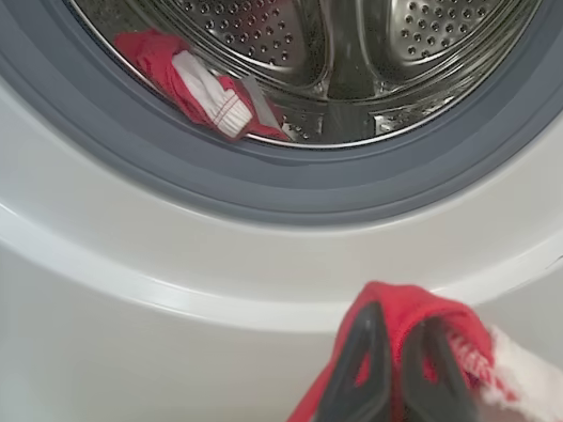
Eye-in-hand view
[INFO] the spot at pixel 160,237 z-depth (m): 0.36
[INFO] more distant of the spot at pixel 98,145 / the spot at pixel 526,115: spot at pixel 98,145
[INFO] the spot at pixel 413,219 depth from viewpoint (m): 0.33
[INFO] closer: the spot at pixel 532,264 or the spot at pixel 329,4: spot at pixel 532,264
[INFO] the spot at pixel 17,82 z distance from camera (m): 0.31
